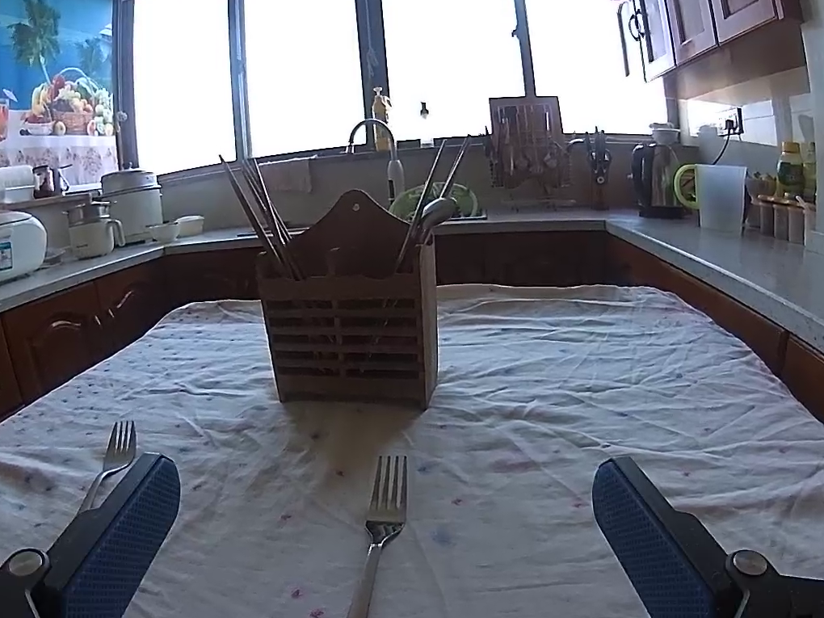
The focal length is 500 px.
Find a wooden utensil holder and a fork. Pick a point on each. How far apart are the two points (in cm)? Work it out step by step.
Wooden utensil holder: pixel (347, 336), depth ≈ 42.3 cm
Fork: pixel (388, 511), depth ≈ 28.2 cm
Difference across the image ≈ 10.4 cm
Depth difference = 42.3 - 28.2 = 14.1 cm
Distance = sqrt(difference across the image^2 + depth difference^2) = sqrt(10.4^2 + 14.1^2) = 17.5 cm
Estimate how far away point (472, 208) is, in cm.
159.1
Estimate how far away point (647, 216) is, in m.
1.317
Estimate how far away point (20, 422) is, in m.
0.412
